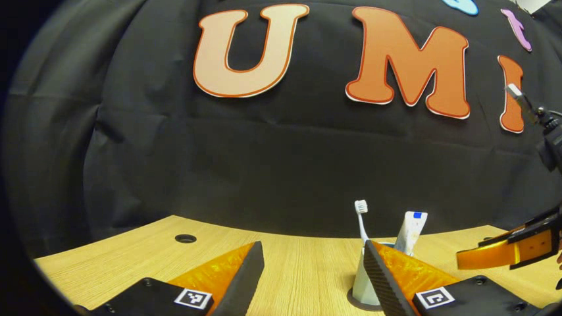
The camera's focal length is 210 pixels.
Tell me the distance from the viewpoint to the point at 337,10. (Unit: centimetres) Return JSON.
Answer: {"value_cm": 41.6}
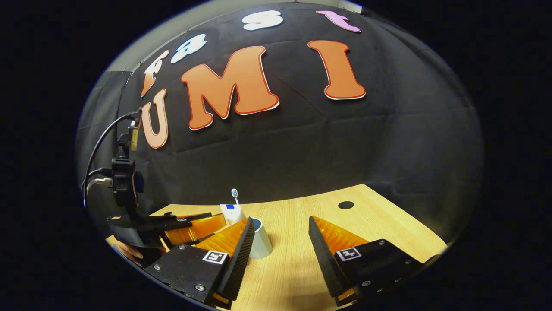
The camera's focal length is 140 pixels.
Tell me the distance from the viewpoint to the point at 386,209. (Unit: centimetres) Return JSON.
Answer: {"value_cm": 30.7}
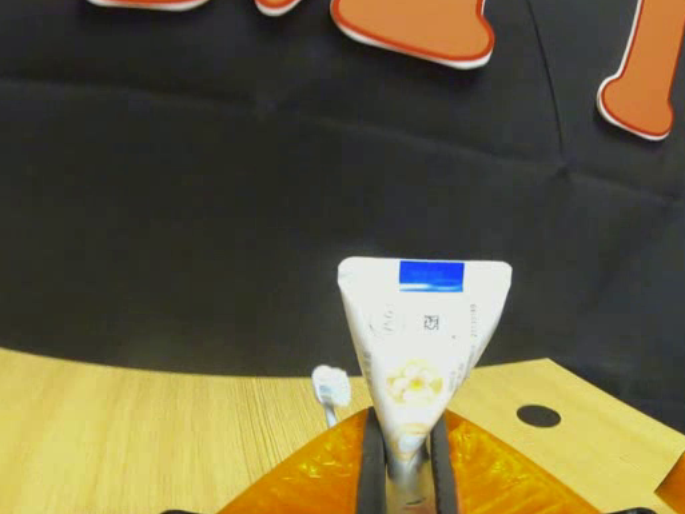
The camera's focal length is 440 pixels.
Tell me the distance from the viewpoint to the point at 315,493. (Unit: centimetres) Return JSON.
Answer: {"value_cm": 8.7}
